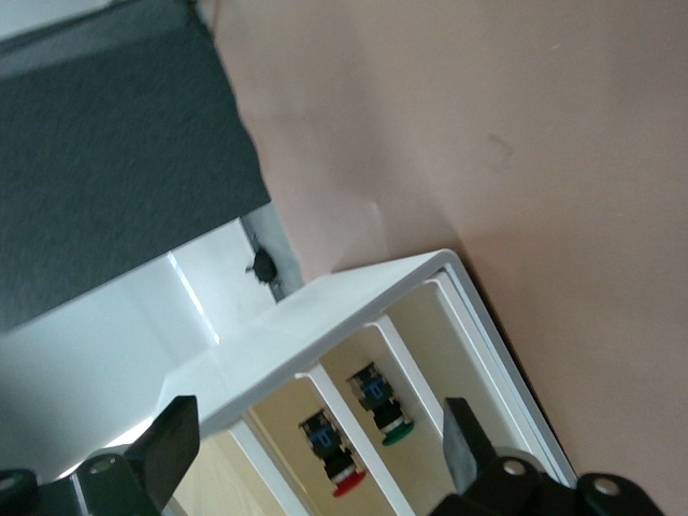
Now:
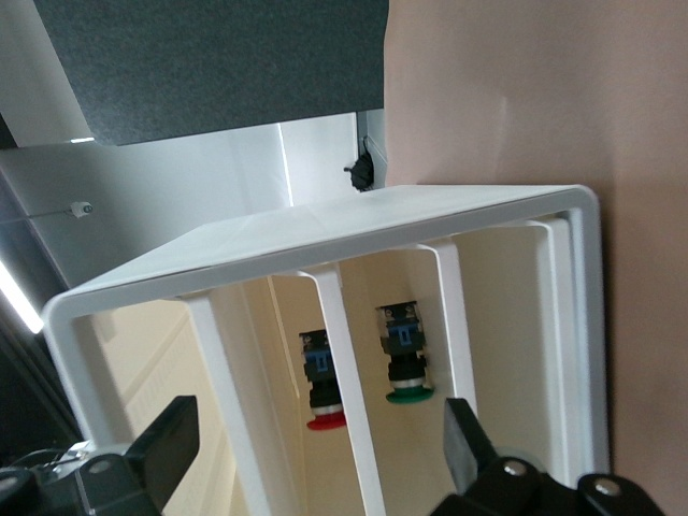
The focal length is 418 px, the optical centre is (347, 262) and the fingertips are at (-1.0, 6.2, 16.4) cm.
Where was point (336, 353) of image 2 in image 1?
[342, 420]
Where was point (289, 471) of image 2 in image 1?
out of view
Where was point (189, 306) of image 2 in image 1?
[232, 431]
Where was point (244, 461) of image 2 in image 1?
out of view
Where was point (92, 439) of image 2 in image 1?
out of view
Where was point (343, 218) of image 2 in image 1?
[303, 325]
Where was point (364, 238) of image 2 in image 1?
[331, 333]
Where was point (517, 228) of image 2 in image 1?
[419, 288]
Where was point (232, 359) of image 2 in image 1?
[273, 460]
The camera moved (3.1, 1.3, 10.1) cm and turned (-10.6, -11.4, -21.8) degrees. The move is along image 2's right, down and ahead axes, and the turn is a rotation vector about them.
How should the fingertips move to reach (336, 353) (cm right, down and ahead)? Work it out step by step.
Match in image 1: (342, 420)
Lens distortion: small
With the camera's turn undone = (342, 420) rotated by (10.6, 11.4, 21.8) degrees = (380, 341)
Parallax in x = 380 - 336 = 44 px
Pixels from centre = 380 - 347 = 33 px
Depth = (focal length * move right - pixels from centre * move ahead) / parallax = (418 * 3.1 - 33 * 10.1) / 44 = (1295.8 - 333.3) / 44 = 962.5 / 44 = 21.9 cm
Right of the camera = (x - centre x) * depth / focal length = (336 - 347) * 21.9 / 418 = -0.6 cm
Down from the camera = (y - centre y) * depth / focal length = (353 - 262) * 21.9 / 418 = 4.8 cm
From the fingertips = (right, down, depth) - fingertips = (-0.6, 4.8, 21.9) - (-1.0, 6.2, 16.4) = (0.4, -1.4, 5.5) cm
Between the fingers? no
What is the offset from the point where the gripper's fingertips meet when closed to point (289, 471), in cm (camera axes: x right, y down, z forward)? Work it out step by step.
Match in image 1: out of view, so can't triangulate
Depth by eye: about 29.5 cm
Right of the camera: about -4.1 cm
Down from the camera: about 14.9 cm
From the fingertips = (right, down, depth) - fingertips = (-4.1, 14.9, 29.5) - (-1.0, 6.2, 16.4) = (-3.1, 8.7, 13.1) cm
Between the fingers? no
